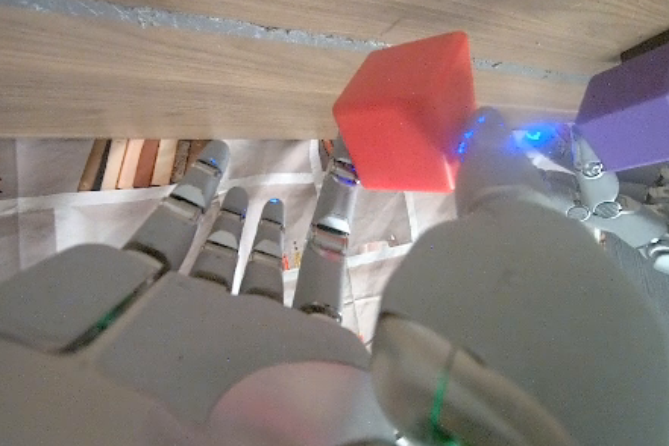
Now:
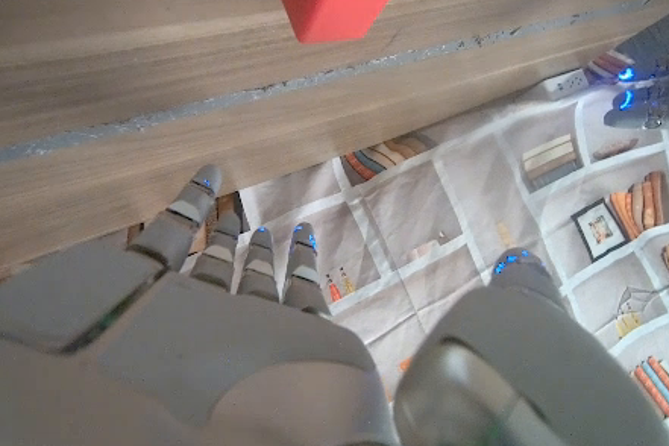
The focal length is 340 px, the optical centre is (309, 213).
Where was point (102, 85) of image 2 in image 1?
out of view
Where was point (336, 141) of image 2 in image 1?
[317, 120]
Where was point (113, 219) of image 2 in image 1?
[79, 122]
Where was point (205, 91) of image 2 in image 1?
[213, 8]
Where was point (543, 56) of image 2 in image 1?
[515, 103]
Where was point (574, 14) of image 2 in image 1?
[546, 69]
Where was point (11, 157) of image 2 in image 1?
[4, 0]
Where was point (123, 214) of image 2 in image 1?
[91, 121]
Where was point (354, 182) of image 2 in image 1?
[325, 168]
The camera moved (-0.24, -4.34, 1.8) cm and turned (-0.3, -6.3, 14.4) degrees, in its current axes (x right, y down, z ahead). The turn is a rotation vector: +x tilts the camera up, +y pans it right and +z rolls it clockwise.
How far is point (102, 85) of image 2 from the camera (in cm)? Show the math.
Match in image 1: out of view, so can't triangulate
Estimated depth ≈ 19.5 cm
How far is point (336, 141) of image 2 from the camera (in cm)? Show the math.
Match in image 1: (317, 120)
Lens distortion: small, but non-square pixels can throw off triangulation
Estimated depth ≈ 48.8 cm
